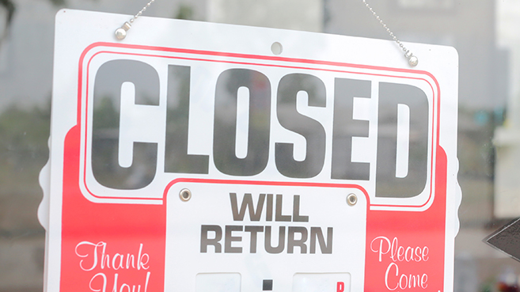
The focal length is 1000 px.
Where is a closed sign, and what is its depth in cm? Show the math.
Position in the image: (245, 197)
Edge pixels: (46, 191), (454, 200)
Size in the image = √((454 − 46)² + (200 − 191)²) = 408 px
Real size ≈ 27.7 cm
Distance = focal length × real size / size in the image = 1000 × 27.7 / 408 = 67.9 cm
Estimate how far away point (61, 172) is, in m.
0.646
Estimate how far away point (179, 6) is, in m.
0.668
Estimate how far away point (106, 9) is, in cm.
65.6
